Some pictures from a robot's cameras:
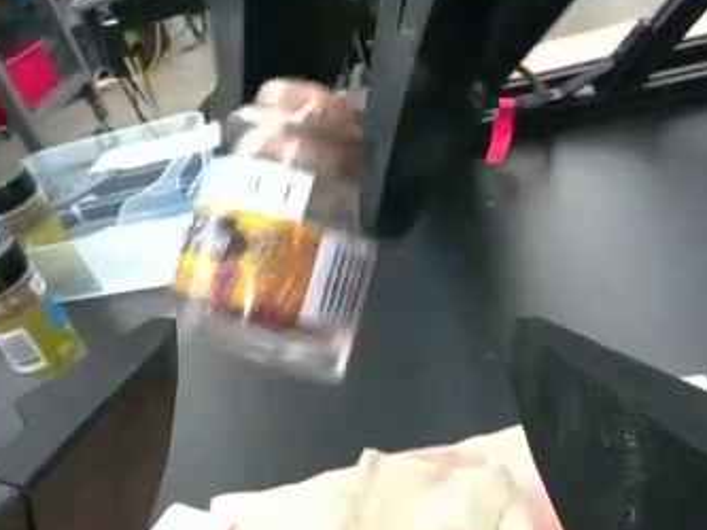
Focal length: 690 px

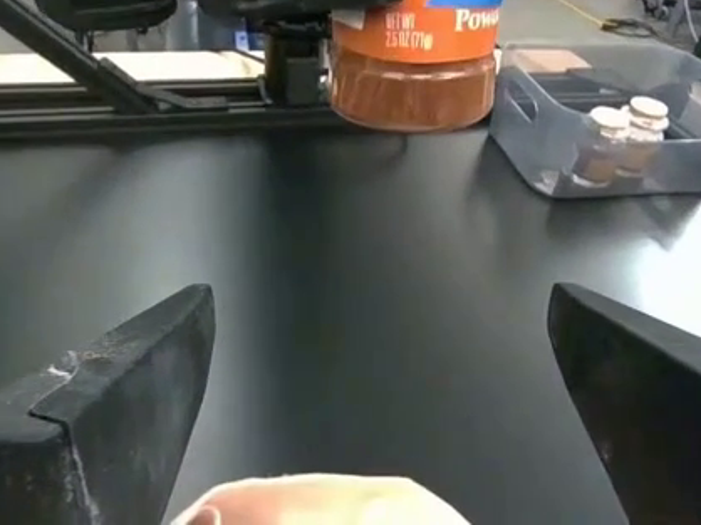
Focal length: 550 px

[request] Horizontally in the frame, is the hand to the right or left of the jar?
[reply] Left.
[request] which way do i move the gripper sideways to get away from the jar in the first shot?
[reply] Right.
